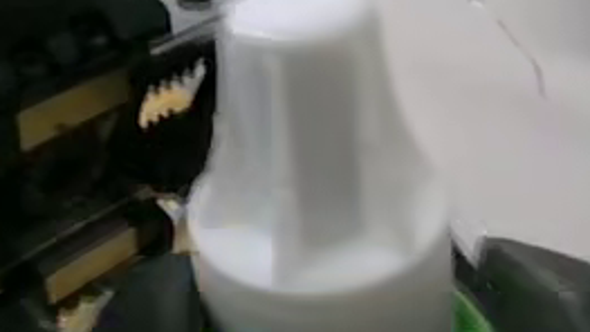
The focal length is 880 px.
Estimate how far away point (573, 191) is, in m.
0.272
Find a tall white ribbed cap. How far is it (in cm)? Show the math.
Location: (319, 211)
Edge pixels: (194, 243), (430, 164)
Size in the image = sqrt((430 - 194)^2 + (243 - 164)^2) = 249 px
Actual size: about 2.3 cm
Depth = focal length * actual size / size in the image = 880 * 2.3 / 249 = 8.1 cm
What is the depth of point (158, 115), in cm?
14.9
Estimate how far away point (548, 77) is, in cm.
25.7
